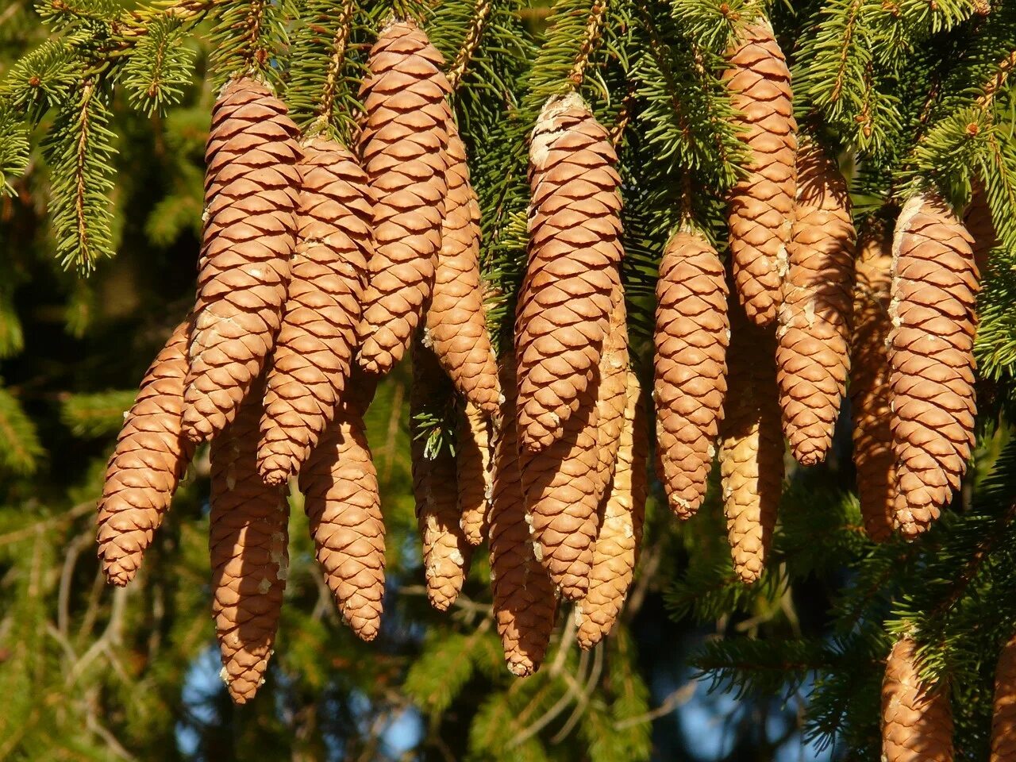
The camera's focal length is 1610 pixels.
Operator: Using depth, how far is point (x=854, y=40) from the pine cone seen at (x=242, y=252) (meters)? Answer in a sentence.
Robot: Measured in 3D, the distance from point (x=854, y=40) to the pine cone seen at (x=242, y=252) is 0.264 metres.
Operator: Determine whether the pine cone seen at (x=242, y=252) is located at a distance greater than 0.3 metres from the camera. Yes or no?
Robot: Yes.
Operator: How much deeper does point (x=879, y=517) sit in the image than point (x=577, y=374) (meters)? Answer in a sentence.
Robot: Point (x=879, y=517) sits deeper in the scene than point (x=577, y=374), by 0.098 metres.
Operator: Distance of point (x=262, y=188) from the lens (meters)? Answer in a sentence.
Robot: The distance between the lens and point (x=262, y=188) is 0.579 metres.
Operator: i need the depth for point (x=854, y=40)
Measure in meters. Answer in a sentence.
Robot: The camera is separated from point (x=854, y=40) by 0.648 metres.
